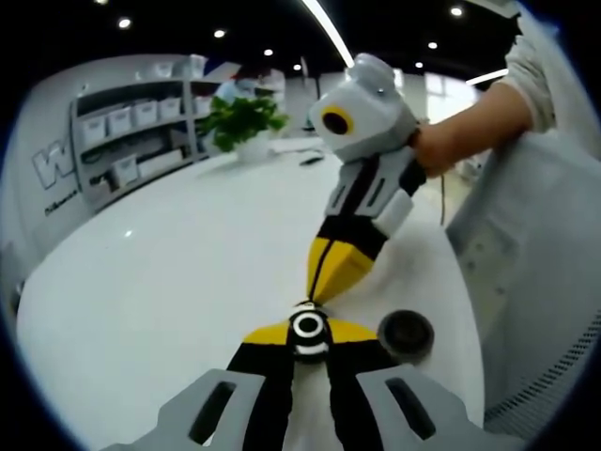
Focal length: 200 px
(1) How far away from the viewer does the surface at (343, 147) sit? (Unit: mm) No need to be exact.
Solution: approximately 162mm
(2) For this photo, is the surface at (455, 284) or the surface at (332, 91) closer to the camera?
Solution: the surface at (332, 91)
(3) Straight-line distance, the surface at (470, 257) to the surface at (341, 176)? (Unit: mm) No need to be exact.
Solution: approximately 201mm
(4) From this vantage point, how far off is the surface at (215, 188)? (Unit: mm) No need to be exact.
Solution: approximately 500mm
(5) What's the depth of the surface at (365, 318) in this frame? (Unit: mm) No need to be exact.
Solution: approximately 141mm
(6) I need to know if the surface at (470, 257) is closer than 100mm to the camera.
Solution: no
(7) Is the surface at (341, 176) more distant from the camera than 380mm?
Solution: no
